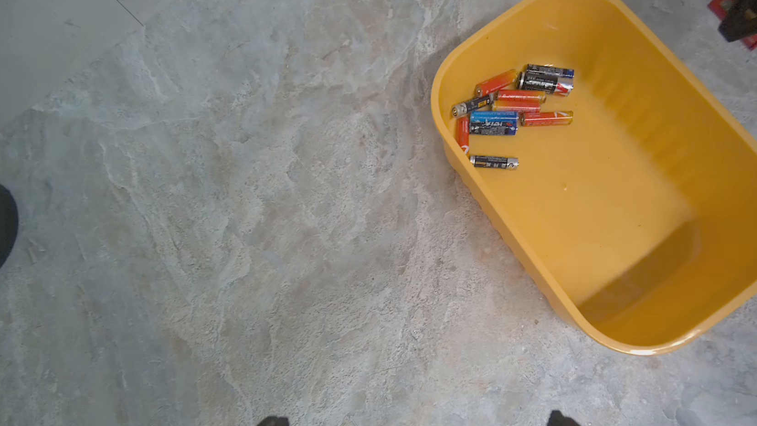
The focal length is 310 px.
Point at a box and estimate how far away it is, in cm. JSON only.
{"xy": [634, 194], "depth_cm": 26.1}
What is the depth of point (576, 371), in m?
0.245
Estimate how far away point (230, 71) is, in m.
0.316
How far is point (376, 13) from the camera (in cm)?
31.2
